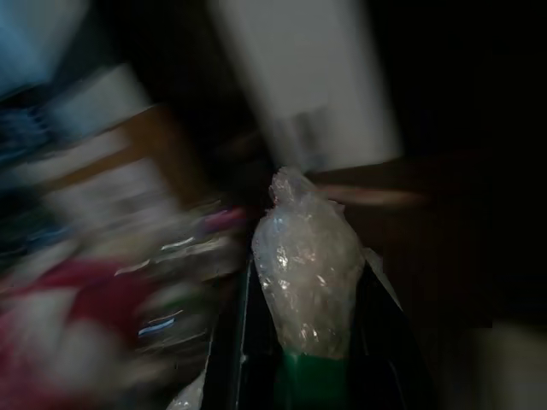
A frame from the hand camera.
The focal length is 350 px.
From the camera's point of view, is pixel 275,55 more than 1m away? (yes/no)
no
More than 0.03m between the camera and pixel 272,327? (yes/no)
yes
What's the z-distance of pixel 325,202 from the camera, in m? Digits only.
0.085
